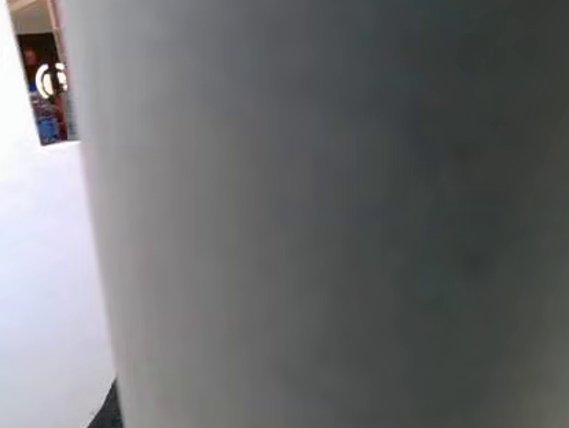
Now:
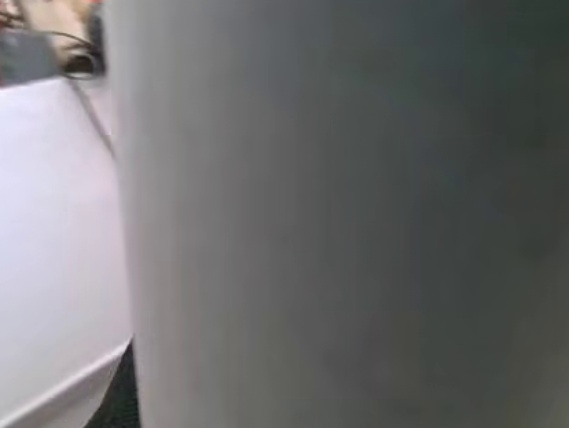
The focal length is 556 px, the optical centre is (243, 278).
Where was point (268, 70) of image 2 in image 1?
out of view
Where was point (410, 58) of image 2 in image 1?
out of view
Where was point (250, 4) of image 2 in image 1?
out of view
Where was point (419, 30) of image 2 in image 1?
out of view
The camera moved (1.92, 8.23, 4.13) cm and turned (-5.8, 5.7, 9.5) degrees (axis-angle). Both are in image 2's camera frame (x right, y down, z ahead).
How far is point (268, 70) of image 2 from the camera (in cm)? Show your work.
In image 1: out of view, so can't triangulate
Depth by eye: about 4.3 cm
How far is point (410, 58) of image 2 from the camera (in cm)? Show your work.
In image 1: out of view, so can't triangulate
Depth by eye: about 4.3 cm
